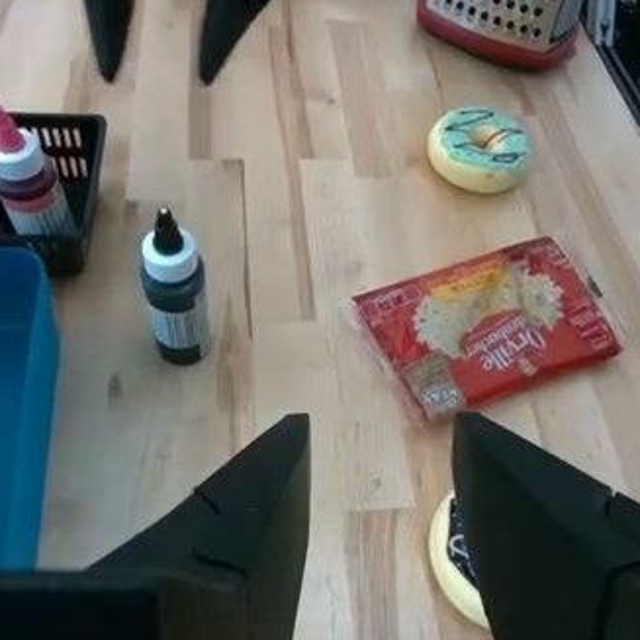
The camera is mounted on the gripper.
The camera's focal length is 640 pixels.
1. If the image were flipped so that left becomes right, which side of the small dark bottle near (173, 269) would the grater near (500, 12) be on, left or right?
left
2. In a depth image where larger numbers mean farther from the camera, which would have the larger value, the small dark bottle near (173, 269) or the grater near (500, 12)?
the grater
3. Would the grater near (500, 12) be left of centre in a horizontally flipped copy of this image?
yes
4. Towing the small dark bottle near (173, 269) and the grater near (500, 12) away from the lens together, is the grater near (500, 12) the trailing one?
no
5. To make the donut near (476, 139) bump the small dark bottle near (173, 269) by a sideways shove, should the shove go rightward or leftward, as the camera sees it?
leftward
